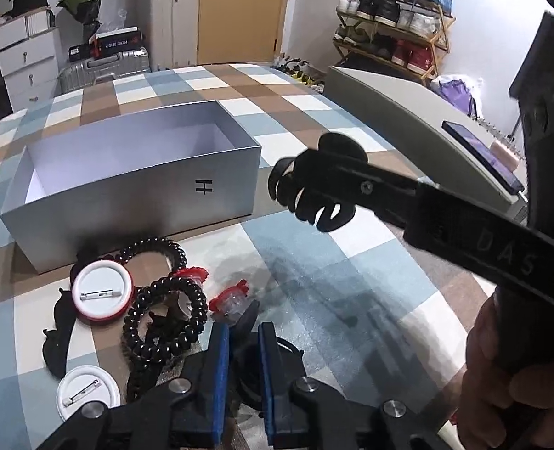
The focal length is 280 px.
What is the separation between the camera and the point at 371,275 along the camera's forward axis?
212 mm

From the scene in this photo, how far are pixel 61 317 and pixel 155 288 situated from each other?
0.068m

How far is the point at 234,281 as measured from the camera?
186mm

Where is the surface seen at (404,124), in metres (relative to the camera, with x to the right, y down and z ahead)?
(0.208, -0.167, 0.406)

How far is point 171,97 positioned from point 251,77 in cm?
18.4

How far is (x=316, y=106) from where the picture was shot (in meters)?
0.439

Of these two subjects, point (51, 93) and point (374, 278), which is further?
point (51, 93)

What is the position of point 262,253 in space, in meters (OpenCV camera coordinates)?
(-0.010, 0.021, 0.207)

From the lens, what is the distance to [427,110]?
43.9 centimetres

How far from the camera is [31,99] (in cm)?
103.6

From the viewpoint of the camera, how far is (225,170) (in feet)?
0.614

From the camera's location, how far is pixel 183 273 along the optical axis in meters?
0.160

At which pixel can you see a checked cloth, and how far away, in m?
[311, 118], 0.399 m

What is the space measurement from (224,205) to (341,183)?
0.378ft

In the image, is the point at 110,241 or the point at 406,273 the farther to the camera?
the point at 406,273

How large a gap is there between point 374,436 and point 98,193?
18.1 cm

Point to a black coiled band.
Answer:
[169,316]

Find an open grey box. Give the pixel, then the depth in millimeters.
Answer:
[132,192], 161 millimeters

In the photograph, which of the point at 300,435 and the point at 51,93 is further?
the point at 51,93

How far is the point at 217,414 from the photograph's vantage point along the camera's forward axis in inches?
2.49
